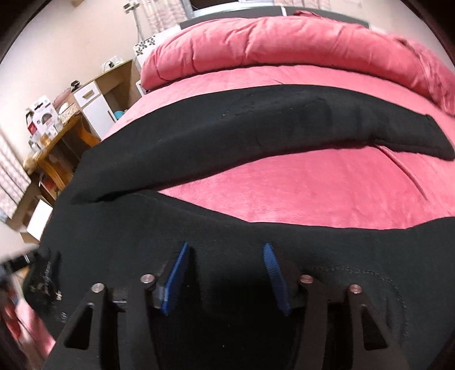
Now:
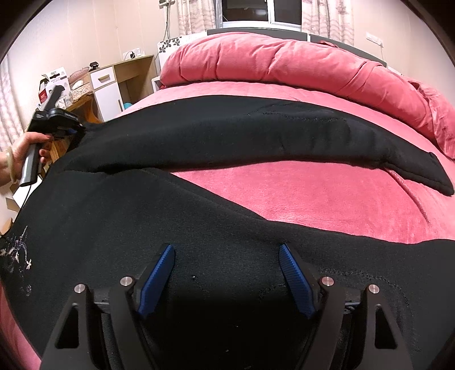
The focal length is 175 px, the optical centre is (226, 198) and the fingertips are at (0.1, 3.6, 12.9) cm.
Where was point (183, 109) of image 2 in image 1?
[163, 120]
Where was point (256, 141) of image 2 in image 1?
[233, 146]
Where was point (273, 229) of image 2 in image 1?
[255, 231]
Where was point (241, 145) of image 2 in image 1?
[219, 153]
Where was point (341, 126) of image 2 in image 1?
[320, 110]
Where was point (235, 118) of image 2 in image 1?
[208, 126]
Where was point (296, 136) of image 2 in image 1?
[272, 132]
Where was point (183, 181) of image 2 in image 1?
[170, 198]
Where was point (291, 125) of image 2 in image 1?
[265, 122]
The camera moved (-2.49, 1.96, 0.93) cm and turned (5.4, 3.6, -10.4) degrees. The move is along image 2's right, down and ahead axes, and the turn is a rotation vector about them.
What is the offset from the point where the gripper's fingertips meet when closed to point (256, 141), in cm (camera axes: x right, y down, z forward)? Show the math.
Match in image 1: (233, 146)
Lens distortion: small
Without the rotation = (233, 146) rotated by (-5.4, -3.6, 10.4) degrees = (230, 165)
Shift in x = 230 - 256 = -26 px
Pixels from centre = 230 - 226 = 4 px
Depth = (focal length * move right - pixels from centre * move ahead) / shift = (175 * (-2.49) - 4 * 0.93) / (-26) = (-435.75 - 3.72) / (-26) = -439.47 / (-26) = 16.9 cm
Right of the camera ~ 3.1 cm
Down from the camera ~ -5.8 cm
Offset = (right, down, depth) - fingertips = (3.1, -5.8, 16.9) - (0.1, 3.6, 12.9) = (3.0, -9.4, 4.0) cm
If I closed now, would that point be between the fingertips? no
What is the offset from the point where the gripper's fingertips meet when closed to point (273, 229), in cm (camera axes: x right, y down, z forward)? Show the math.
Match in image 1: (255, 231)
Lens distortion: small
Without the rotation = (255, 231) rotated by (-5.4, -3.6, 10.4) degrees = (236, 252)
Shift in x = 236 - 273 = -37 px
Pixels from centre = 236 - 226 = 10 px
Depth = (focal length * move right - pixels from centre * move ahead) / shift = (175 * (-2.49) - 10 * 0.93) / (-37) = (-435.75 - 9.3) / (-37) = -445.05 / (-37) = 12.0 cm
Right of the camera = (x - centre x) * depth / focal length = (273 - 226) * 12.0 / 175 = 3.2 cm
Down from the camera = (y - centre y) * depth / focal length = (229 - 198) * 12.0 / 175 = 2.1 cm
Offset = (right, down, depth) - fingertips = (3.2, 2.1, 12.0) - (0.1, 3.6, 12.9) = (3.1, -1.5, -0.9) cm
If I closed now, would that point be between the fingertips? maybe
